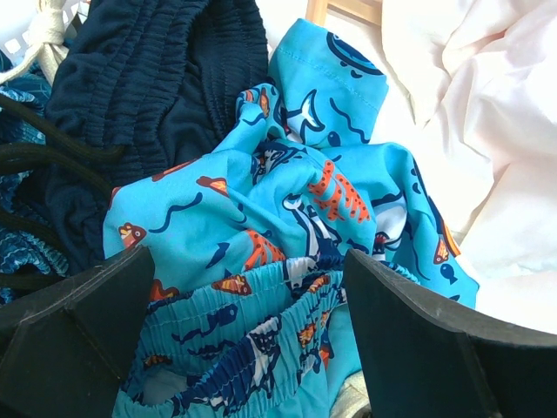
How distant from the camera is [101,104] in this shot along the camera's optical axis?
183 millimetres

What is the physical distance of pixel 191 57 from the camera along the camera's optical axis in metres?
0.215

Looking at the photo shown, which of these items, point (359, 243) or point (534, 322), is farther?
point (534, 322)

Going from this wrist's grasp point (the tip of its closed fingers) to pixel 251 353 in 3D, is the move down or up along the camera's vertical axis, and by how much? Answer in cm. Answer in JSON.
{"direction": "down", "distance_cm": 3.8}

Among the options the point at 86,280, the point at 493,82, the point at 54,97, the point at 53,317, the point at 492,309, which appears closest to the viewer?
the point at 53,317

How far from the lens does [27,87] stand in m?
0.185

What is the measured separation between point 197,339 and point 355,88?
0.551ft

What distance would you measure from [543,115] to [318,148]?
0.168 meters

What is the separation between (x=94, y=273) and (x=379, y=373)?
0.086 meters

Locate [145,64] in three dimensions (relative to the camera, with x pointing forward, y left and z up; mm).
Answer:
(191, 68, 74)

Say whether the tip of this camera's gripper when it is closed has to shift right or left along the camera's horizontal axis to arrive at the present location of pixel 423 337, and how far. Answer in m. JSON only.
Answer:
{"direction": "right", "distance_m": 0.042}

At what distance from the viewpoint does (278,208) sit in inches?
7.83

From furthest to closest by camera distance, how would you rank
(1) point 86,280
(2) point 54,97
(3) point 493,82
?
(3) point 493,82, (2) point 54,97, (1) point 86,280

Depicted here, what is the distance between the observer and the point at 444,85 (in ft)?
1.248

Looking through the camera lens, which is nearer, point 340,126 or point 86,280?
point 86,280

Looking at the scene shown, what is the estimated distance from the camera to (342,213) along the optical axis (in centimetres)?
21.5

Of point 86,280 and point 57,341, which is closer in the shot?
point 57,341

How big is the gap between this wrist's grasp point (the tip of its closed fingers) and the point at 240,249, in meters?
0.020

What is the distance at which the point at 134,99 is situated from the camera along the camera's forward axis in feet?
0.599

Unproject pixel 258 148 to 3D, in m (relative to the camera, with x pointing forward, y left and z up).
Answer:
(0.222, 0.012, 0.035)

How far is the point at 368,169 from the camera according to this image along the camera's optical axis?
22.6 centimetres

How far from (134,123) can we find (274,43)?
0.733ft

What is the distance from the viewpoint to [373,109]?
0.240m

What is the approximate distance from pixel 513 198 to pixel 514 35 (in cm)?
13.6

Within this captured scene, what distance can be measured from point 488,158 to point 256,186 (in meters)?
0.261

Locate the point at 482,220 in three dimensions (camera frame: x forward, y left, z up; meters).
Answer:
(0.363, -0.191, -0.011)

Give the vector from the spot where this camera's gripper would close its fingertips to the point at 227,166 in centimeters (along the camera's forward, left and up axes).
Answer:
(2.1, 1.0, 3.7)
